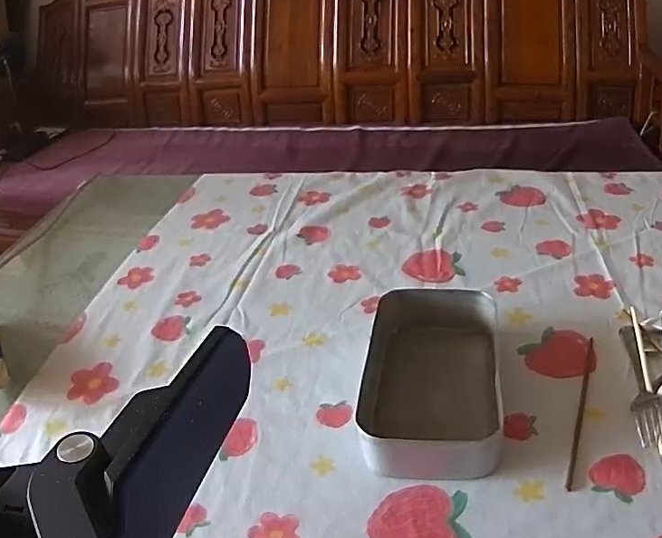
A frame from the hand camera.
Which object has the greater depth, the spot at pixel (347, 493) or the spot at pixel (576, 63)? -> spot at pixel (576, 63)
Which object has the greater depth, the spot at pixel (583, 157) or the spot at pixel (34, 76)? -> spot at pixel (34, 76)
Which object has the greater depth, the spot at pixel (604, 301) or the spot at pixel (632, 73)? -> spot at pixel (632, 73)
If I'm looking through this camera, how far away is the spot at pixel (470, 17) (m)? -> 1.42
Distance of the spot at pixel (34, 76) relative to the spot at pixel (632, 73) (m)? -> 2.07
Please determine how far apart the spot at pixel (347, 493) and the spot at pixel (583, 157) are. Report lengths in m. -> 1.08
